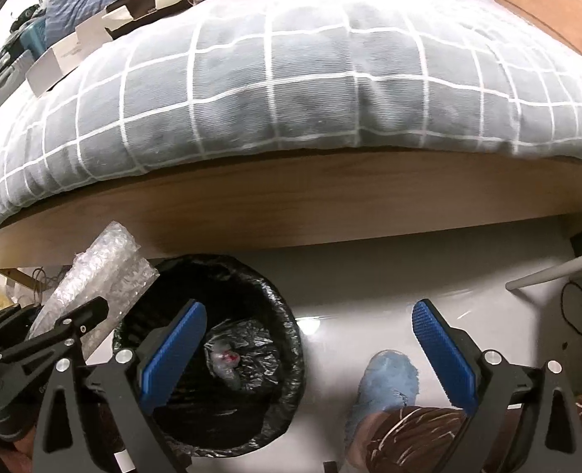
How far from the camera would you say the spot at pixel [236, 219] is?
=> Roughly 26.6 cm.
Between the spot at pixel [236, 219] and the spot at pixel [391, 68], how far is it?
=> Roughly 20.4 cm.
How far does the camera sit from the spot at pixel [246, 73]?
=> Roughly 12.1 cm.
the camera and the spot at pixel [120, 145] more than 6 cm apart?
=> Yes.
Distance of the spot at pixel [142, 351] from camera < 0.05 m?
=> No.
